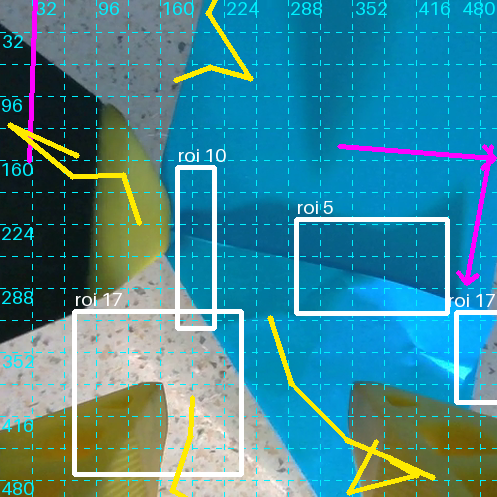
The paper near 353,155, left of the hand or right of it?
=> right
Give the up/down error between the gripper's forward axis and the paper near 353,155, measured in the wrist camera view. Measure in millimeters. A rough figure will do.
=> up 42 millimetres
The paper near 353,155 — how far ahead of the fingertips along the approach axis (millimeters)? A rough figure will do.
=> 64 millimetres
